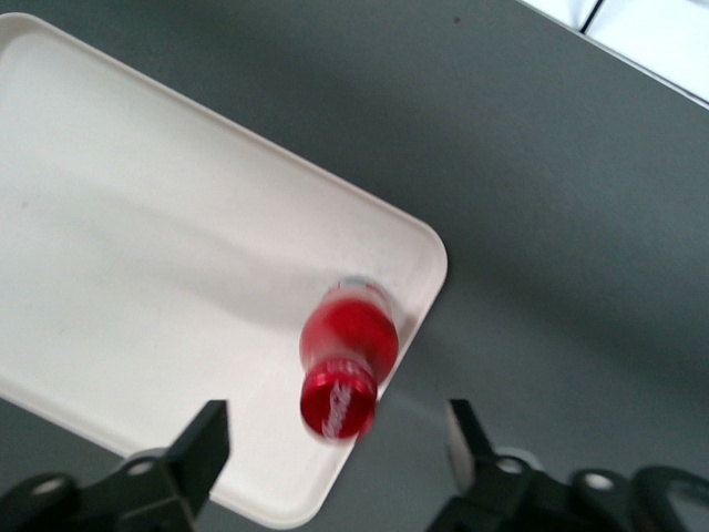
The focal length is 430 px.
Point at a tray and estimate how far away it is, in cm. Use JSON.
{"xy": [173, 246], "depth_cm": 32.7}
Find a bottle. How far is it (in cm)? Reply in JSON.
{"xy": [348, 338], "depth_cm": 21.2}
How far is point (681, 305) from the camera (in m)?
0.34
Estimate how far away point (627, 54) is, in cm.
32.3
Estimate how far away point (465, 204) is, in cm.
32.9
